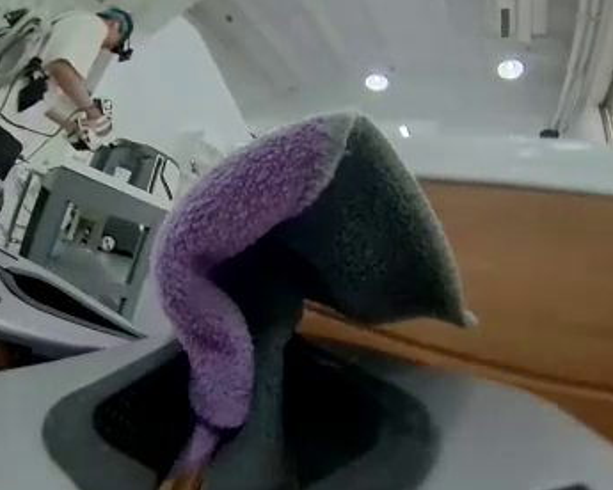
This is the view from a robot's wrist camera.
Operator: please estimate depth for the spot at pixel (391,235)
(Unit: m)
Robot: 0.080 m
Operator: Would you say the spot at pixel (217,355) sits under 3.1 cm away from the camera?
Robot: no
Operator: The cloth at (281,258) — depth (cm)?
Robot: 9.4 cm
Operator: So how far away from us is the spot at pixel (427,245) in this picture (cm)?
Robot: 7.9 cm
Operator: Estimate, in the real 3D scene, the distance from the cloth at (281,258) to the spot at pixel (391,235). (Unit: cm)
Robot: 3.7 cm
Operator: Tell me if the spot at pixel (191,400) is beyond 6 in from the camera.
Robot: no
